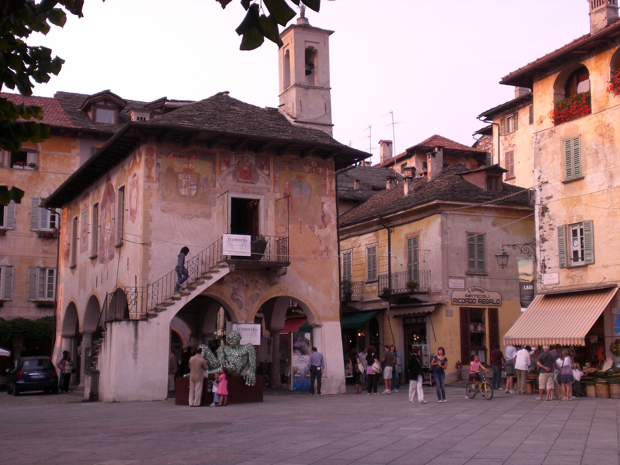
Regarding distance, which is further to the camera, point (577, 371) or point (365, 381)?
point (365, 381)

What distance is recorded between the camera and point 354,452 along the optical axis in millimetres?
11188

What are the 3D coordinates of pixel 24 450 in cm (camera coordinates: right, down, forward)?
(-425, 324, 1207)

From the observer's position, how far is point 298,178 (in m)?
27.5

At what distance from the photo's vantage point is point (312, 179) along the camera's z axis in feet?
91.1

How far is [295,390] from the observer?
26.7m

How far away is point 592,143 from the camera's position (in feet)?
83.6

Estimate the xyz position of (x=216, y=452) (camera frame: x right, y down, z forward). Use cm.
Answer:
(-133, 312, 1152)

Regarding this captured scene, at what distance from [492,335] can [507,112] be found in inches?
656

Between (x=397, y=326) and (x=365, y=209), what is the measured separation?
7091mm

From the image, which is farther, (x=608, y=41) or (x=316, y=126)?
(x=316, y=126)

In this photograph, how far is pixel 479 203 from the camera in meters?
32.8

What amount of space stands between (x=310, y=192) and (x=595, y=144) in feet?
30.5

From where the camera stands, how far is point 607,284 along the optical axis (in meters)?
24.5

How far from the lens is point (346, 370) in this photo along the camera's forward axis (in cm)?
3092

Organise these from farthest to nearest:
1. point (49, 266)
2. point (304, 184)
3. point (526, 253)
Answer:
point (49, 266), point (526, 253), point (304, 184)

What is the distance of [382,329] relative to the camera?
3547 cm

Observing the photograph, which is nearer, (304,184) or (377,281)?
(304,184)

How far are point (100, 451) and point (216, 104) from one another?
18311 millimetres

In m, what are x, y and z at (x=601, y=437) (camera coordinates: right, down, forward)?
(4.51, 3.18, 12.55)

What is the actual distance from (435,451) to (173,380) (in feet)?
57.7

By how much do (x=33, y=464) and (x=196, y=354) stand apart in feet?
35.4

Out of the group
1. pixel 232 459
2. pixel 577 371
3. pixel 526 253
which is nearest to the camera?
pixel 232 459
